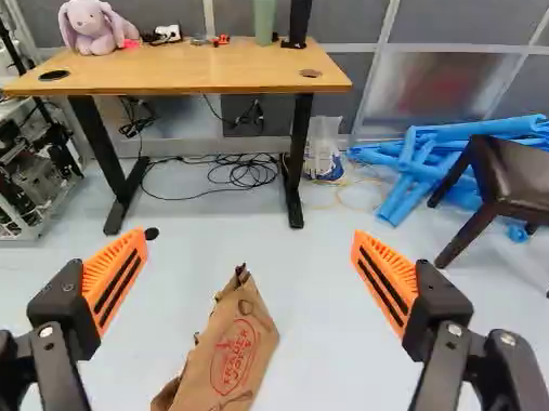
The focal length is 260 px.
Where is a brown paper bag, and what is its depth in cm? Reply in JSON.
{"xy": [230, 354], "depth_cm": 68.7}
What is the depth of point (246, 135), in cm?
163.1
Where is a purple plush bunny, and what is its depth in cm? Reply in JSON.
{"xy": [94, 25], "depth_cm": 93.6}
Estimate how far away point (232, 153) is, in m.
1.709
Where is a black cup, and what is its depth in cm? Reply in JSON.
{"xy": [298, 18], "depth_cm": 110.7}
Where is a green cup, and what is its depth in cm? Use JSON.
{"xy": [265, 18], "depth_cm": 106.8}
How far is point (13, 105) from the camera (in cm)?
106.6
